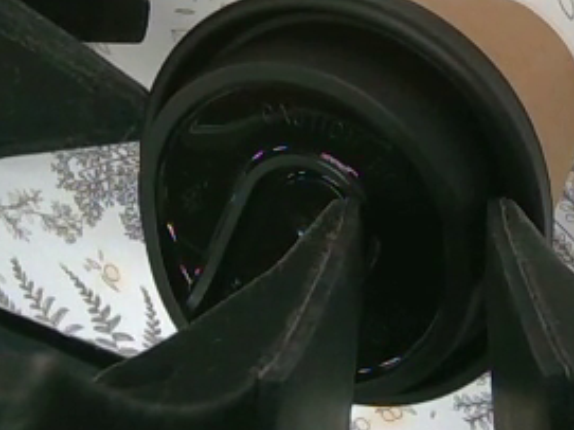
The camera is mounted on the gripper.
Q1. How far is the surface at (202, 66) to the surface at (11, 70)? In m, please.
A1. about 0.035 metres

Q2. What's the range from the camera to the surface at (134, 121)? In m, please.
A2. about 0.181 metres

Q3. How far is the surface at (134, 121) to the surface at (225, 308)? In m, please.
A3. about 0.090 metres

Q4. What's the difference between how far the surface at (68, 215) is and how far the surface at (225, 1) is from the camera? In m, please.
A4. about 0.080 metres

